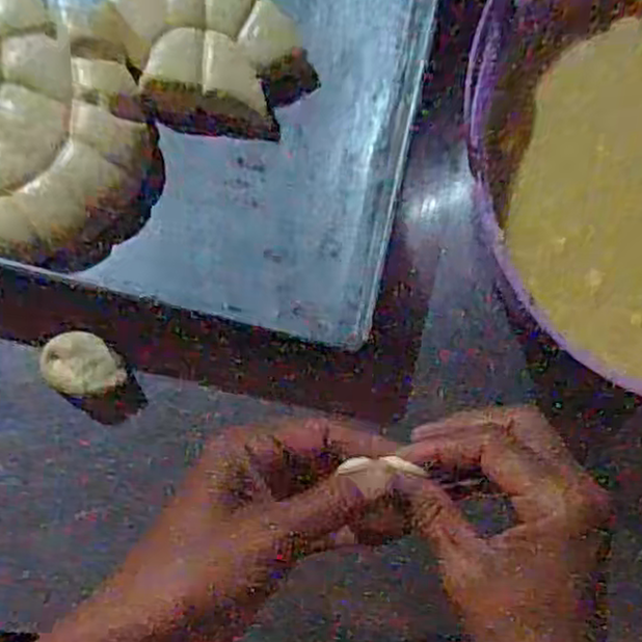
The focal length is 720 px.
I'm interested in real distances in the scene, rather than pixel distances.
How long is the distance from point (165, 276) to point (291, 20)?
0.616 ft

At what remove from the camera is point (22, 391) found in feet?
1.584

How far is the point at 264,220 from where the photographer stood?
0.526 metres

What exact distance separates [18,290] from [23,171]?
7.2 centimetres

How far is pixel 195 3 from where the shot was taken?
0.522 m

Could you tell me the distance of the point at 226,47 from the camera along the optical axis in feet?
1.721

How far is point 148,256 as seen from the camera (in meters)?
0.504

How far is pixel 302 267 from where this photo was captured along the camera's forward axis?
0.522m

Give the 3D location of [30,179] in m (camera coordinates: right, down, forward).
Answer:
(-0.175, -0.078, 0.491)

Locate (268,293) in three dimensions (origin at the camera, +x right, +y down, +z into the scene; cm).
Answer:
(-3.4, -1.3, 51.4)

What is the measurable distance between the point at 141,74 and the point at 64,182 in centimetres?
8.5

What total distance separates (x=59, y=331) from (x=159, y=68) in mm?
179

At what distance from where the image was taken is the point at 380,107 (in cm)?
54.2

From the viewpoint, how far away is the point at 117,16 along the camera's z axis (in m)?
0.516

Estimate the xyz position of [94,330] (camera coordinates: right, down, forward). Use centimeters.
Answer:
(-14.3, 1.2, 48.6)

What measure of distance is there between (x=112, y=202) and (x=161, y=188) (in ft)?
0.109

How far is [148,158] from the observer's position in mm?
516

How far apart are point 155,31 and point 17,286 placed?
182 millimetres
